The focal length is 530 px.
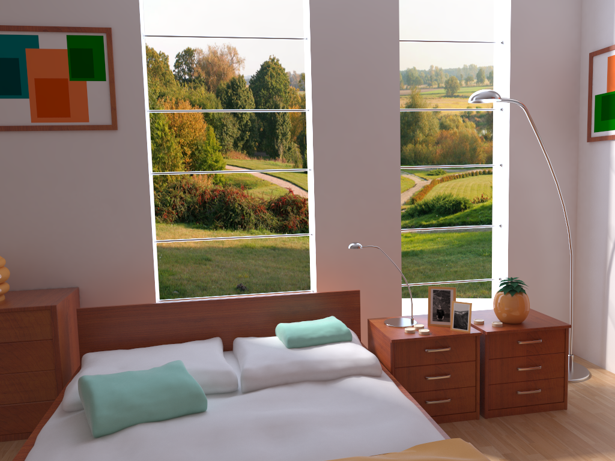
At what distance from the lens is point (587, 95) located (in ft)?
10.4

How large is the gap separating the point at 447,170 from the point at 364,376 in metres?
3.21

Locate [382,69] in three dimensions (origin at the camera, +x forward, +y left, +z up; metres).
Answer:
(3.00, -0.42, 0.91)

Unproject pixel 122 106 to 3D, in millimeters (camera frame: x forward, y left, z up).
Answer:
(2777, 963, 647)

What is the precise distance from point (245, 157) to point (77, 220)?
237cm

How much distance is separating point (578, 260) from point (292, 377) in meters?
2.11

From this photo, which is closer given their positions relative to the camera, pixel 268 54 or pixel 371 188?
pixel 371 188

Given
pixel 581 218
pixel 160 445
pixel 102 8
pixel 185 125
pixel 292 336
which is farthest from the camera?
pixel 185 125

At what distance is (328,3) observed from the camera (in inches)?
115

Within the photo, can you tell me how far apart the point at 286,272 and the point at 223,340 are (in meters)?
2.42

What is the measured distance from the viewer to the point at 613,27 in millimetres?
2944

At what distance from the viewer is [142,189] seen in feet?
9.30

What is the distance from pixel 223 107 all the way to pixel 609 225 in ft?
10.8

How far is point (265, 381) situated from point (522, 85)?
2293mm

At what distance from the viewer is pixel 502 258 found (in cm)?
331

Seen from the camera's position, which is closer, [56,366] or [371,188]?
[56,366]

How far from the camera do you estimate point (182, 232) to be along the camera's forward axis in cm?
490

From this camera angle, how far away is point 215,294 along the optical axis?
16.5ft

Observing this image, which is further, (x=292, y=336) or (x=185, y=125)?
(x=185, y=125)

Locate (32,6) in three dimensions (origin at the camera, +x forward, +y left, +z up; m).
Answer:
(2.66, 1.37, 1.12)

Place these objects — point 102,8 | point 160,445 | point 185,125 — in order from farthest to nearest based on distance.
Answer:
point 185,125 > point 102,8 > point 160,445

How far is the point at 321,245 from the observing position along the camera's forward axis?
3035mm

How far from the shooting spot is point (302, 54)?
16.3 ft
